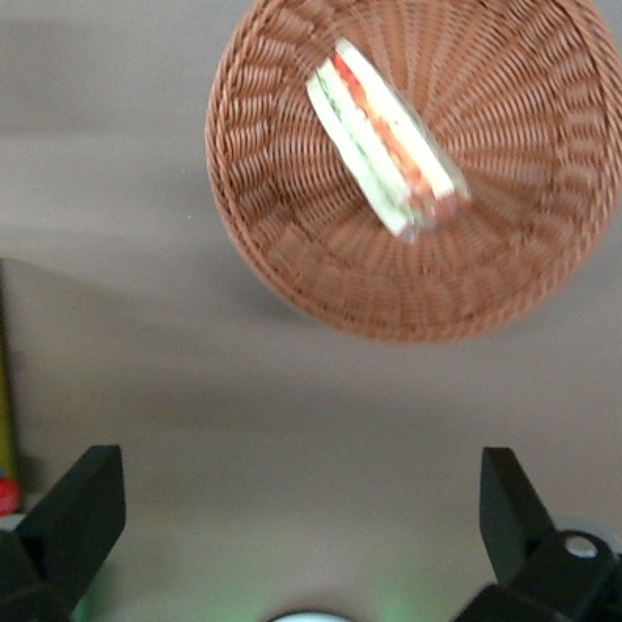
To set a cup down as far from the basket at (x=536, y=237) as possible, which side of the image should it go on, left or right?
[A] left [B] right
[A]
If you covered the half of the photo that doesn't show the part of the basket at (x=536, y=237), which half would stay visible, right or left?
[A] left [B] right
[B]
